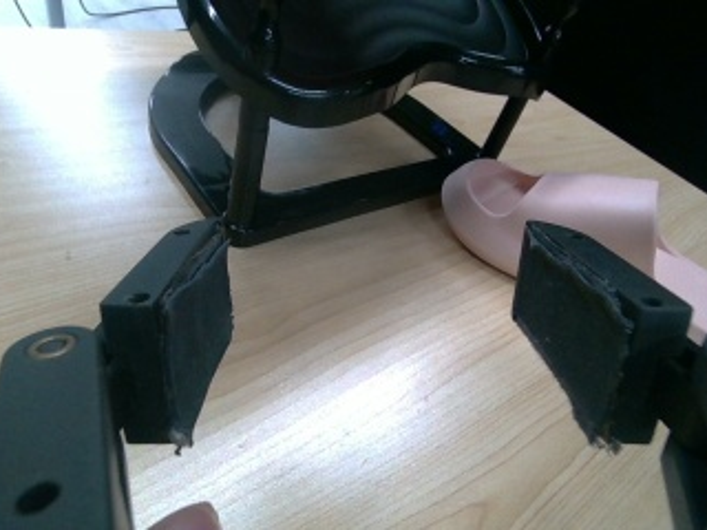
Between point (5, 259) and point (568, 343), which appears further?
point (5, 259)

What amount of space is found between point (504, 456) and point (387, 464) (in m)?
0.062

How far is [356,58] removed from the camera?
10.09 inches

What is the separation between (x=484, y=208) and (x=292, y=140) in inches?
6.46

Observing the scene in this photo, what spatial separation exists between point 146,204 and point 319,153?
0.146 metres

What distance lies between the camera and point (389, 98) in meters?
0.264

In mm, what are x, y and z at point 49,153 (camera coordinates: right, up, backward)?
(-195, 72, -302)

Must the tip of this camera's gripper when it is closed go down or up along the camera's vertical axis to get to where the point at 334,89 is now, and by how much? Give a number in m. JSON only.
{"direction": "up", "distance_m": 0.082}

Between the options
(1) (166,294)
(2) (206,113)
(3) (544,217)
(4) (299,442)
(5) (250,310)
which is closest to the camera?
(1) (166,294)

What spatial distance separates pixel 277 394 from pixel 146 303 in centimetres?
16.1

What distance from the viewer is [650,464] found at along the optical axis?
0.254 m

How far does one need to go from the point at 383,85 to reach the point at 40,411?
0.233 m

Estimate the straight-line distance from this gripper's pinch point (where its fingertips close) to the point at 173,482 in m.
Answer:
0.139

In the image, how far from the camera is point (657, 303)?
7.6 centimetres

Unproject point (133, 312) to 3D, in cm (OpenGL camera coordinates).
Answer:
(-3.4, -0.7, -7.3)

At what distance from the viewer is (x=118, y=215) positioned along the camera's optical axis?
279mm

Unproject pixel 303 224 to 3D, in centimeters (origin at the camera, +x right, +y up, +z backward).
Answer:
(-3.2, 2.6, -31.0)

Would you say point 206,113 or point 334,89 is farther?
point 206,113

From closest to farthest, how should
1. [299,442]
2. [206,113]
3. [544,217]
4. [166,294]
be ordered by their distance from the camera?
[166,294] → [299,442] → [544,217] → [206,113]

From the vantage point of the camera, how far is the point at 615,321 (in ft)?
0.255

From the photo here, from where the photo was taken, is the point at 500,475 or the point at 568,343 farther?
the point at 500,475

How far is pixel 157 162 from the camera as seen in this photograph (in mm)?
324

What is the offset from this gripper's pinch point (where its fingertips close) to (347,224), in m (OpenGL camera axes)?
(-0.006, 0.024, -0.224)

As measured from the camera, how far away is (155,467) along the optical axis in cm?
18.7

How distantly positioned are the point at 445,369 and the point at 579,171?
339 mm

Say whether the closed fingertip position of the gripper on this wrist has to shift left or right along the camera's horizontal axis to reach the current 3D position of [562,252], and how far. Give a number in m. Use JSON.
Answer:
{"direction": "right", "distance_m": 0.039}

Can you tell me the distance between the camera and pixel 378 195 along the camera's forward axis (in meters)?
0.348
